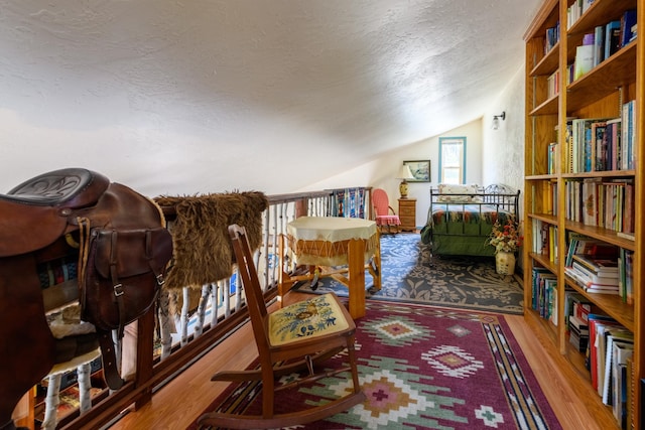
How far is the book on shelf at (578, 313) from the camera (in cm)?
186.1
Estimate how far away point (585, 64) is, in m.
1.673
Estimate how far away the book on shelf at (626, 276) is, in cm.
144.3
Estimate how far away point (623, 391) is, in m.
1.300
